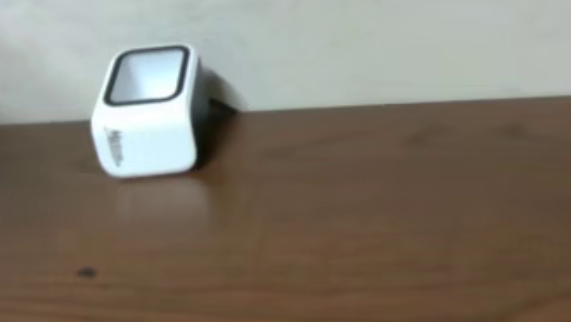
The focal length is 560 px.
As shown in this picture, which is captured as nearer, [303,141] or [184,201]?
[184,201]

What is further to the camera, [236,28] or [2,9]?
[2,9]

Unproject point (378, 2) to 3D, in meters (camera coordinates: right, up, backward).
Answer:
(0.093, 0.158, -0.561)

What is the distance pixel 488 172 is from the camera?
452 millimetres

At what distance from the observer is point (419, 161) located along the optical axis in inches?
19.15

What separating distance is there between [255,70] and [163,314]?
1.053 ft

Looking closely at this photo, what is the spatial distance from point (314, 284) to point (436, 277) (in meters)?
0.081

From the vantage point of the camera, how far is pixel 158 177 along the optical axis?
0.541 m

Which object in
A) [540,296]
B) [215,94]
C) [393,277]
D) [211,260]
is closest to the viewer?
[540,296]

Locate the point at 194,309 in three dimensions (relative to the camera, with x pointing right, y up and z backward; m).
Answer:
(-0.057, -0.095, -0.370)

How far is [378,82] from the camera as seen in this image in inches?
23.59

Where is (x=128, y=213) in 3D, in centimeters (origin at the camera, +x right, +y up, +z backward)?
(-12.8, -4.5, -49.2)

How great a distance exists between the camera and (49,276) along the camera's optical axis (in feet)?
1.419

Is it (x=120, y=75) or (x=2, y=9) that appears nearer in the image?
(x=120, y=75)

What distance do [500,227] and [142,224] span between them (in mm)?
282

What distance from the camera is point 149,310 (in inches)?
14.84

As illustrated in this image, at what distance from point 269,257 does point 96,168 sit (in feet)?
0.831

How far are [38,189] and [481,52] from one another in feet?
1.473

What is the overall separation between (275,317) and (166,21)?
377mm

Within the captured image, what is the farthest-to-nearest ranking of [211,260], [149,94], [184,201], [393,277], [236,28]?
1. [236,28]
2. [149,94]
3. [184,201]
4. [211,260]
5. [393,277]

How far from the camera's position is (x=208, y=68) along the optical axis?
63.1 cm

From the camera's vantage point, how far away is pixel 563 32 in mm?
534

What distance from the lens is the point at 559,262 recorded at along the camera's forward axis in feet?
1.117
